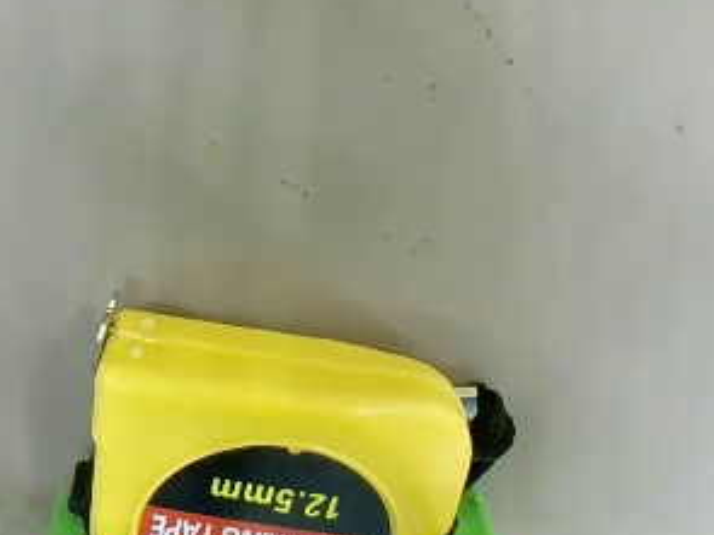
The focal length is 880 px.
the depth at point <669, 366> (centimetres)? ~15.5 centimetres
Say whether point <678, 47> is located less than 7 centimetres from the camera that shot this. no
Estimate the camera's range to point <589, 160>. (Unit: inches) ~5.4 inches
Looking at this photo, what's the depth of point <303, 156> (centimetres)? ~13.1 centimetres
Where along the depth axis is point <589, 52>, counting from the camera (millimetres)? ~130 millimetres
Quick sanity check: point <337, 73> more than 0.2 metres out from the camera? no
